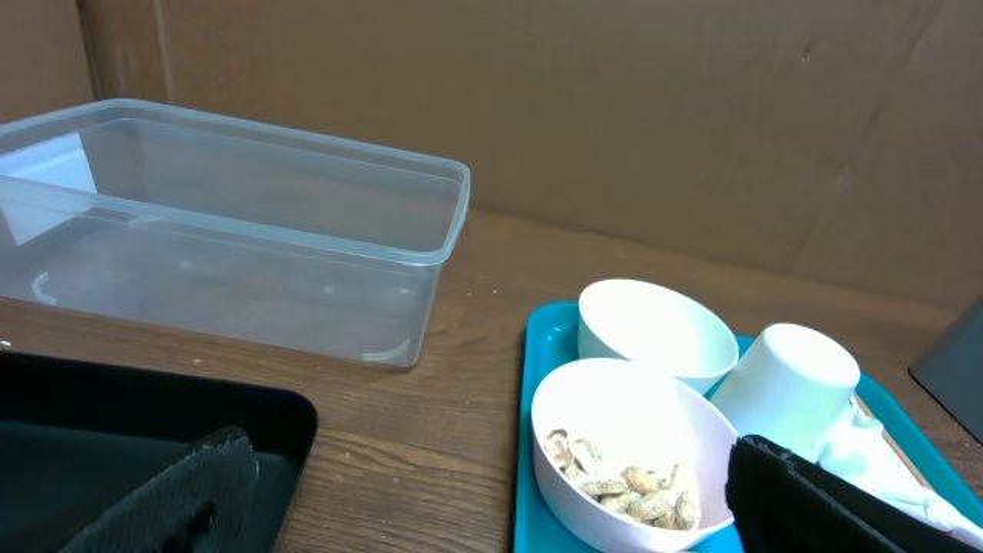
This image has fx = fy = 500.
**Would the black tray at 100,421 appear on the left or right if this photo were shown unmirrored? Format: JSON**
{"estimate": "left"}

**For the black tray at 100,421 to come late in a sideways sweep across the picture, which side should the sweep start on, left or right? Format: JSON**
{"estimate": "right"}

